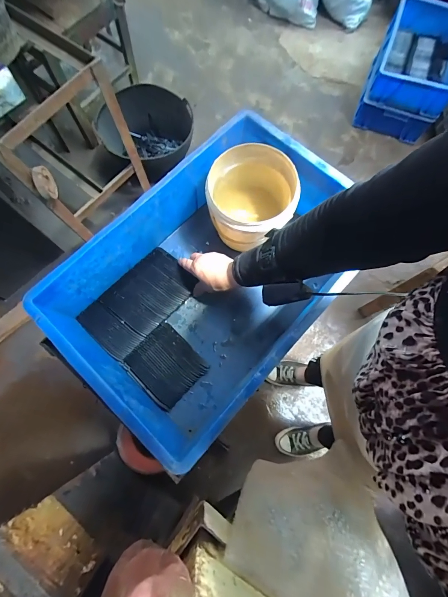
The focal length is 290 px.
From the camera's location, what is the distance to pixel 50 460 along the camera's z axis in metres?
1.043

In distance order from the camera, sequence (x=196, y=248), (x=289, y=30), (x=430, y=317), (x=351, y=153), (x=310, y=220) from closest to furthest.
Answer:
(x=430, y=317) < (x=310, y=220) < (x=196, y=248) < (x=351, y=153) < (x=289, y=30)

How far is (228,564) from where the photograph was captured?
384mm

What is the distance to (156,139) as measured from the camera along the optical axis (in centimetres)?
137.8

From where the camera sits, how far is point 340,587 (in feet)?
1.306

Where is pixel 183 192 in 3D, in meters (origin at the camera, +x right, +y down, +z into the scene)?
(-0.076, -0.198, 0.552)

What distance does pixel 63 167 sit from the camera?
1117mm

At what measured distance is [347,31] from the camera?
1.742 meters

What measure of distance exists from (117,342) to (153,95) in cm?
120.0

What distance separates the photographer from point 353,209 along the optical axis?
0.984 feet

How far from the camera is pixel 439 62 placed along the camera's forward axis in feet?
4.966

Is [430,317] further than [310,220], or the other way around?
[310,220]

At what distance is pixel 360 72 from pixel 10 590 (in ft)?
7.459

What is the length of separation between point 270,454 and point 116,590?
2.681 feet

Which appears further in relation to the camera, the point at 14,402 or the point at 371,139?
the point at 371,139

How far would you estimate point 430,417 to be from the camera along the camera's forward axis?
18.9cm

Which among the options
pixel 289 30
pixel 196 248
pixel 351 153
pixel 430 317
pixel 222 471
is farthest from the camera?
pixel 289 30

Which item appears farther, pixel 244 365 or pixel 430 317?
pixel 244 365

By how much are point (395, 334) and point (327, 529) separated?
0.399m

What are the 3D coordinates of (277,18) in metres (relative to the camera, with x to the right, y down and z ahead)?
(0.308, -1.602, 1.681)

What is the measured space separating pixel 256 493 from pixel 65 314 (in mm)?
458

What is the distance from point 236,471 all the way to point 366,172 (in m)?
1.468

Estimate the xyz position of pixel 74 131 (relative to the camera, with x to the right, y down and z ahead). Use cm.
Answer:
(-74.6, -83.1, 146.6)
